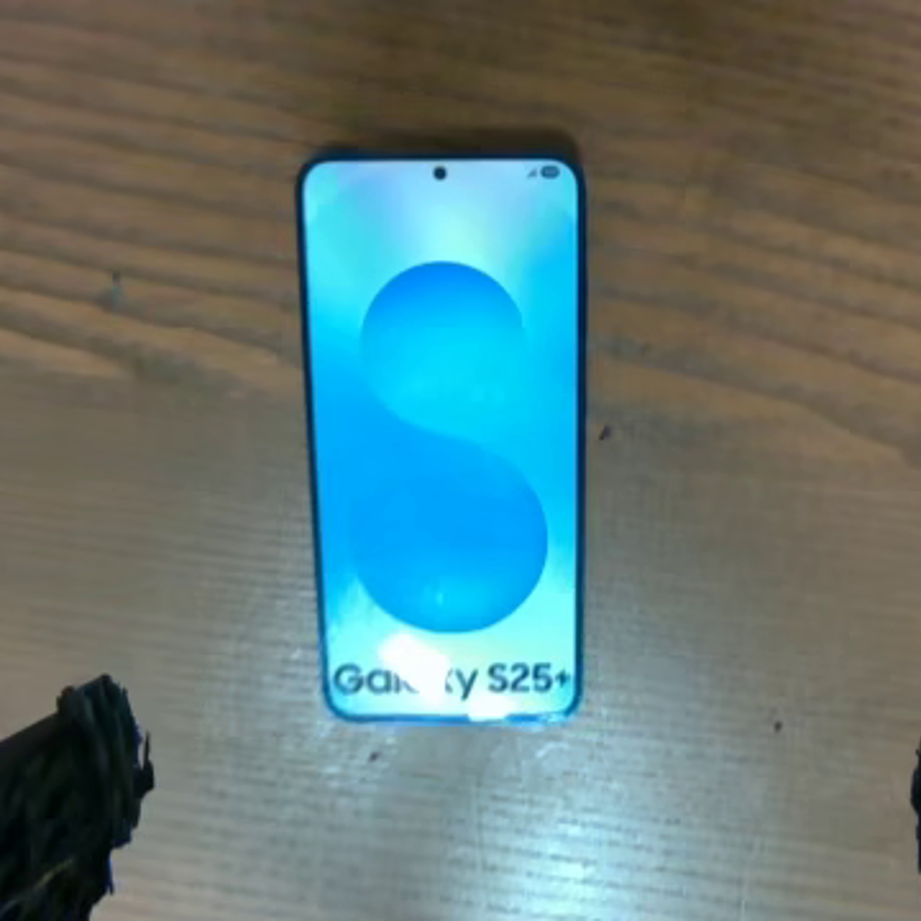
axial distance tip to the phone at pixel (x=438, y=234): 14.7 cm
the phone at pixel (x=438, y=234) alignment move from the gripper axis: Left by 2.3 cm, up by 3.1 cm
